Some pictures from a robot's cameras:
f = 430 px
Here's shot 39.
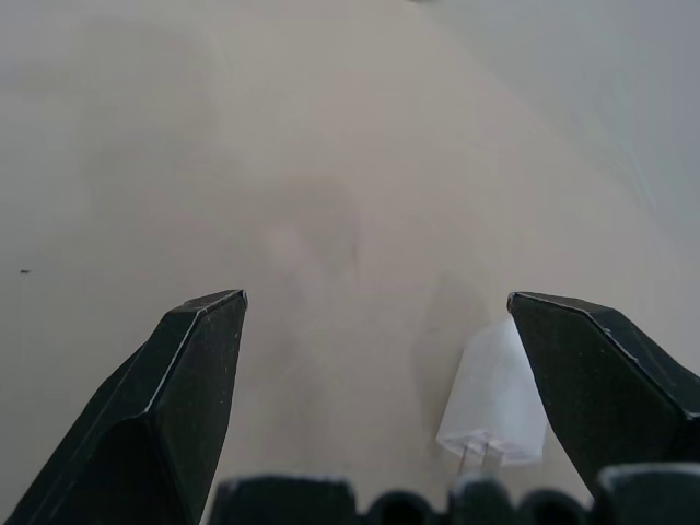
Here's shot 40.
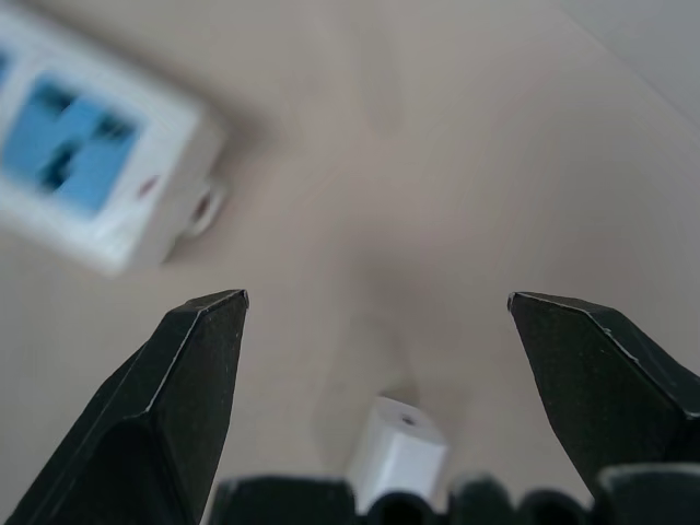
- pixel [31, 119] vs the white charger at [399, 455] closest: pixel [31, 119]
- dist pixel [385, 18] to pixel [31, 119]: 5 inches
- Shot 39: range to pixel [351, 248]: 7 inches
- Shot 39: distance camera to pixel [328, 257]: 7 inches
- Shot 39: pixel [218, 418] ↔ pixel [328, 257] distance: 4 inches
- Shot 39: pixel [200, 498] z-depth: 3 inches
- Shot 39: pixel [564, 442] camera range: 3 inches
